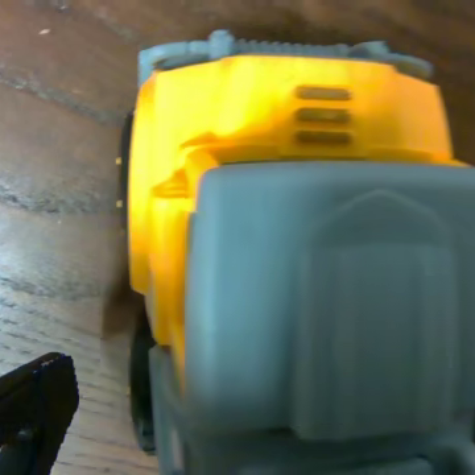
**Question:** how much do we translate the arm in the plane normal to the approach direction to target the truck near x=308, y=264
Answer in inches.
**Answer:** Right: 0.2 inches and up: 2.0 inches.

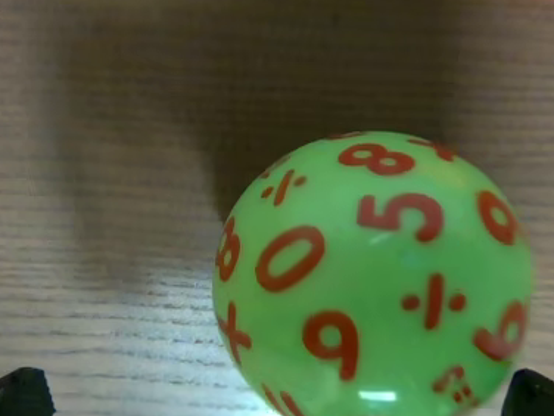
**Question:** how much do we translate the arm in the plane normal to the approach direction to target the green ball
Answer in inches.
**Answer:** Right: 0.7 inches and up: 1.2 inches.

